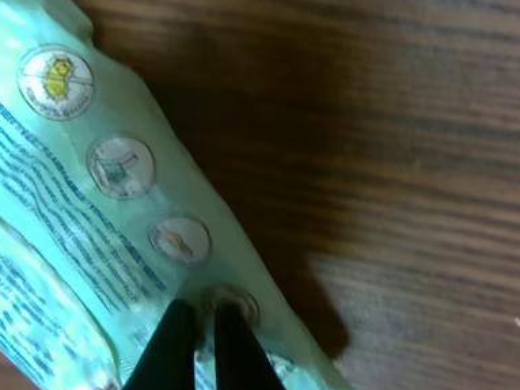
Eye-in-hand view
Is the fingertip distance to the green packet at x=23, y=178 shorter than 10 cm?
yes
